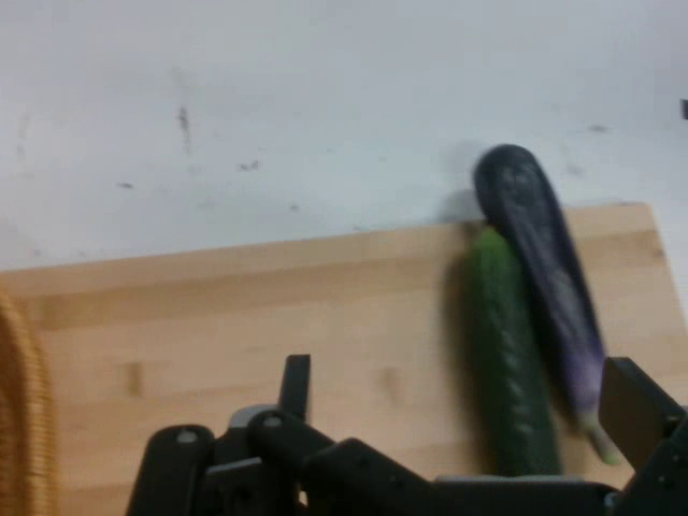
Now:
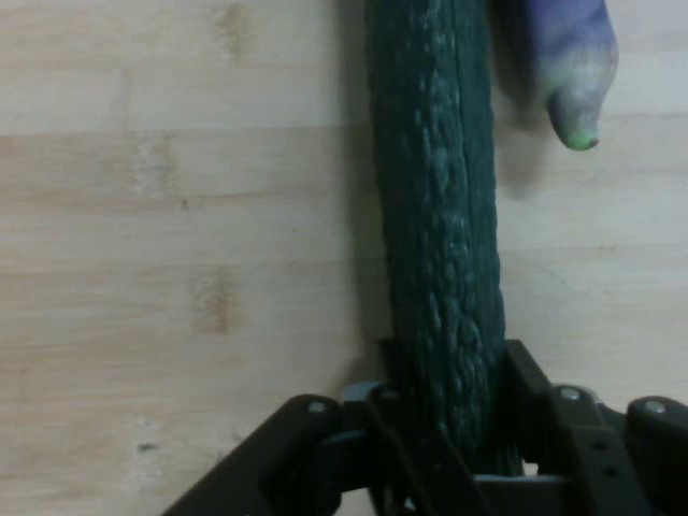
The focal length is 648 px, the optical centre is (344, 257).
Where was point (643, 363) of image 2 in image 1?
out of view
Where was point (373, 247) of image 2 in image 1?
out of view
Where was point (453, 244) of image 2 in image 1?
out of view
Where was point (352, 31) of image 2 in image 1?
[459, 381]
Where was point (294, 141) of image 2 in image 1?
[433, 456]
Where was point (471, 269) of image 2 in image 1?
out of view
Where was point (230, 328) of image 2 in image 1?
out of view
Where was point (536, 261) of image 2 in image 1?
out of view
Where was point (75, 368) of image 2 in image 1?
out of view
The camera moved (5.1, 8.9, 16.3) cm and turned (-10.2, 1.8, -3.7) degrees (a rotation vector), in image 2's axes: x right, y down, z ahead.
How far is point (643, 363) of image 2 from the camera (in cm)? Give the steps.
In image 1: out of view, so can't triangulate
Estimated depth ≈ 22.1 cm
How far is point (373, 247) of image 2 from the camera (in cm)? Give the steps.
In image 1: out of view, so can't triangulate
Estimated depth ≈ 22.1 cm
